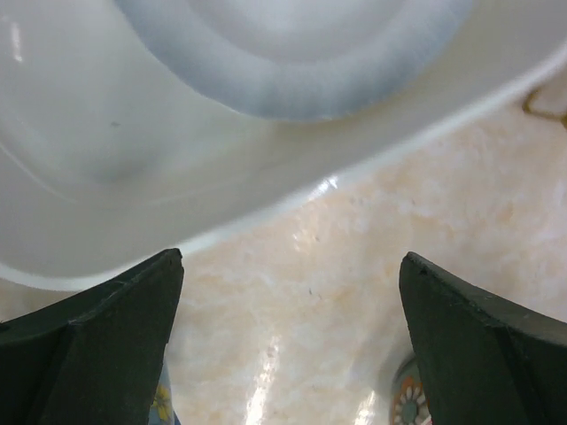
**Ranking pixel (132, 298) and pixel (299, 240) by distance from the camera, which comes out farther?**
Pixel (299, 240)

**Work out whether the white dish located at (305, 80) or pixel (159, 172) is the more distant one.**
Pixel (159, 172)

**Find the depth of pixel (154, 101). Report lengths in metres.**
About 0.240 meters

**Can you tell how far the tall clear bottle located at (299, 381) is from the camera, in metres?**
No tall clear bottle in this image

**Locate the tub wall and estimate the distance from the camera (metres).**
(83, 133), 0.240 meters

